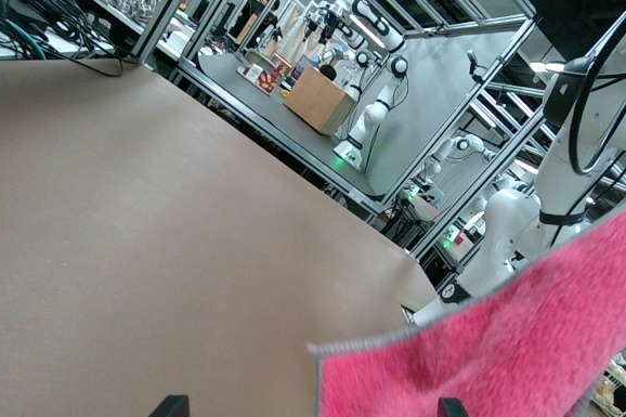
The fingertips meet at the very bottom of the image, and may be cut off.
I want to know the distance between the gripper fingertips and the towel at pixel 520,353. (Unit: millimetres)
90 mm
